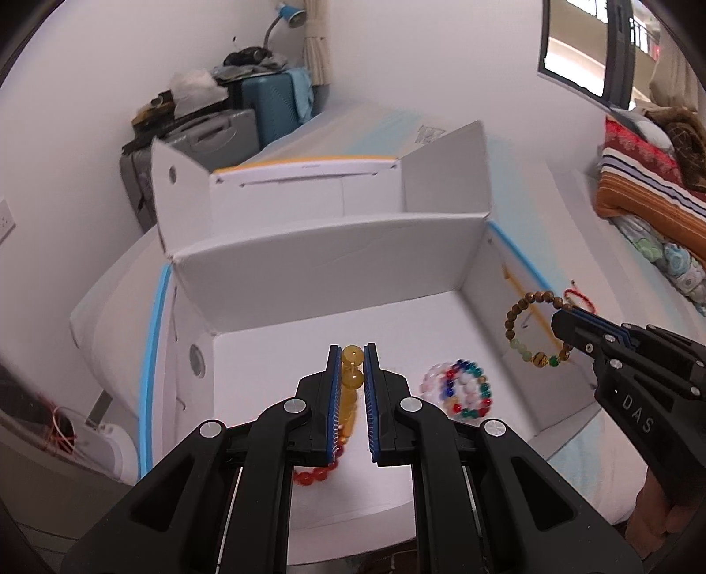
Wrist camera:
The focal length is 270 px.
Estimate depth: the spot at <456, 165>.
12.3 inches
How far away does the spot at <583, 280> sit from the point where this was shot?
15.6 inches
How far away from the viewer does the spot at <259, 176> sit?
16.0 inches
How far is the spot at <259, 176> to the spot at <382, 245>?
10.8 inches
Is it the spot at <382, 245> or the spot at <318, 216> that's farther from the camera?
The spot at <318, 216>
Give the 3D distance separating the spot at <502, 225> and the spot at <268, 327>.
19.9 inches
